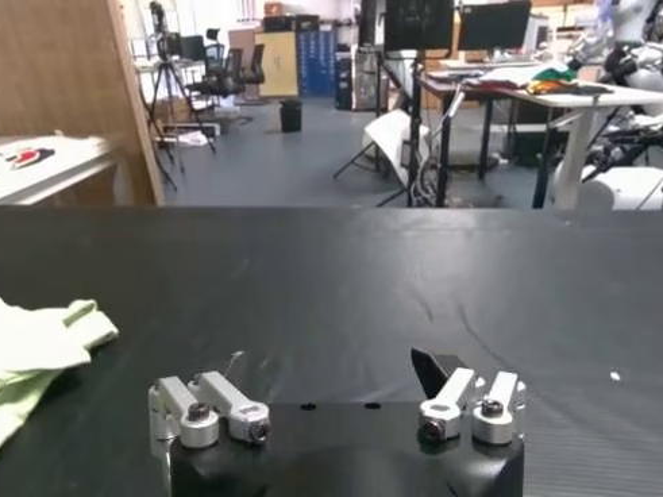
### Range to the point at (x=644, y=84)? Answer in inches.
Estimated at 84.7 inches.

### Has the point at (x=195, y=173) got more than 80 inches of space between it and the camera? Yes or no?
Yes

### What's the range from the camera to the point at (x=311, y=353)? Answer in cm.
That's 34.3 centimetres.

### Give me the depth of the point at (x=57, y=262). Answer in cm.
It's about 49.0 centimetres away.

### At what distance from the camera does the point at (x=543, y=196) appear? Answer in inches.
Roughly 88.3 inches.

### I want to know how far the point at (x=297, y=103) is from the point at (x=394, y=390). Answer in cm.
Looks like 523.9 centimetres.

